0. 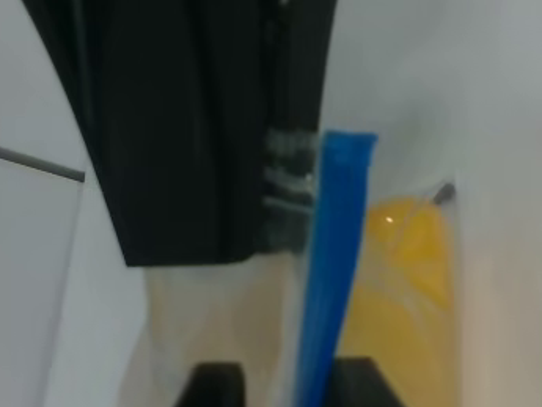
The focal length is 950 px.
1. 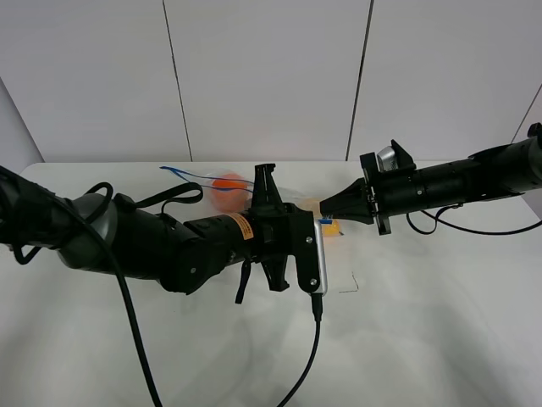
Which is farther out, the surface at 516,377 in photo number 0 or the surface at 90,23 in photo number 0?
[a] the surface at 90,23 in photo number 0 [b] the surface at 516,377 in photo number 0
b
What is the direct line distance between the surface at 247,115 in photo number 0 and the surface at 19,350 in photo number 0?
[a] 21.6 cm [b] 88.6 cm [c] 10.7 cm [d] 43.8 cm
d
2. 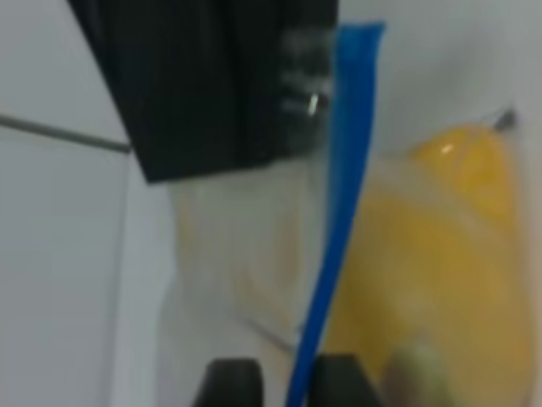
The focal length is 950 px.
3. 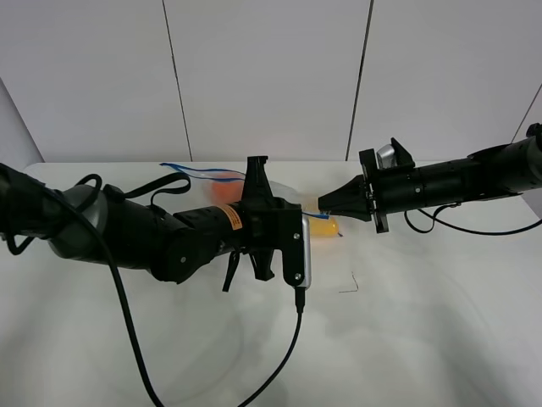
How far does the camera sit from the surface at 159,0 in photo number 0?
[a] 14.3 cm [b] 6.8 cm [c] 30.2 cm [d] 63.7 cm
a
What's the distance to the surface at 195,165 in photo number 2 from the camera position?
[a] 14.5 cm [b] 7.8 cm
a
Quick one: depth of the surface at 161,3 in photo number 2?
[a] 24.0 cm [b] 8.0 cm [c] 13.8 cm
c
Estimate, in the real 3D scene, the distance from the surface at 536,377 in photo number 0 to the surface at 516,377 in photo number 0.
0.9 cm
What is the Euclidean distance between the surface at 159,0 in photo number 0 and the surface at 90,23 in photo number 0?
1.5 cm
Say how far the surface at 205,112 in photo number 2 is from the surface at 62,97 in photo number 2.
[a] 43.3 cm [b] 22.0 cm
a
